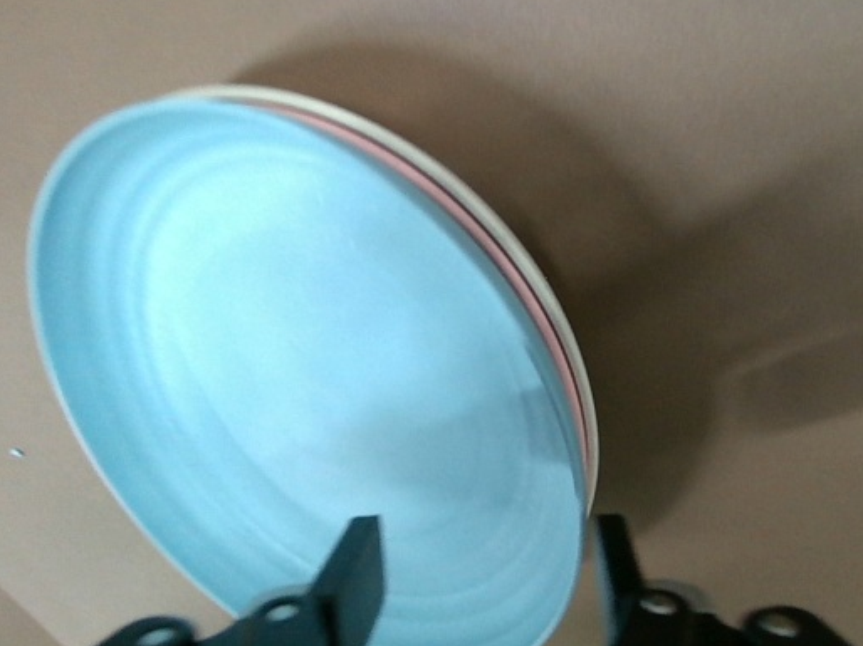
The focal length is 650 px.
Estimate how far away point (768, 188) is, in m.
0.155
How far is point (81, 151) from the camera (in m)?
0.175
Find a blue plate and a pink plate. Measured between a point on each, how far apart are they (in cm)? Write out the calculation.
Blue plate: at (292, 388), depth ≈ 22.2 cm
Pink plate: at (543, 321), depth ≈ 16.2 cm
Offset in the image plane ≈ 8.8 cm
Depth offset = 22.2 - 16.2 = 6.0 cm
Total distance = sqrt(offset in the image plane^2 + depth offset^2) = sqrt(8.8^2 + 6.0^2) = 10.7 cm
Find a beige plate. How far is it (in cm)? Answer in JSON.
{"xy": [454, 190], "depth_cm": 16.0}
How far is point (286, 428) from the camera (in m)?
0.233
